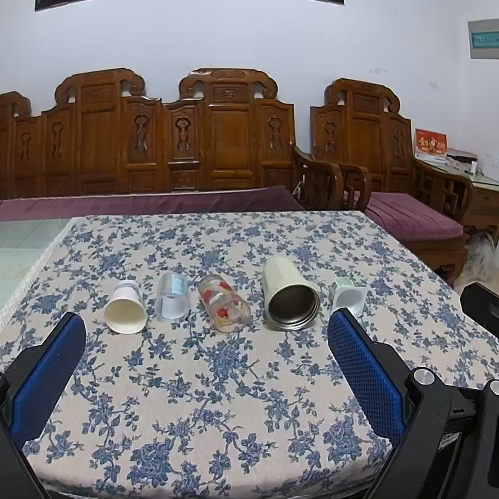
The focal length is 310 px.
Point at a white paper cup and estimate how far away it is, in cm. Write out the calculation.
Location: (124, 315)
Edge pixels: (117, 285), (131, 334)
Apparent size = sqrt((131 - 117)**2 + (334 - 285)**2) = 51 px
True size ~ 8.4 cm
Depth = focal length * true size / apparent size = 310 * 8.4 / 51 = 51.1 cm
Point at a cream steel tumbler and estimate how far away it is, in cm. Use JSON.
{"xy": [289, 300], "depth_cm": 50.5}
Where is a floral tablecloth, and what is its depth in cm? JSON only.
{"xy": [208, 398], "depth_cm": 36.1}
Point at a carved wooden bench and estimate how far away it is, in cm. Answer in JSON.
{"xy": [128, 148], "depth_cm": 154.4}
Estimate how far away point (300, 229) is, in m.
0.861
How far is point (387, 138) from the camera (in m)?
1.559
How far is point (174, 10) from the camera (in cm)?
135.4
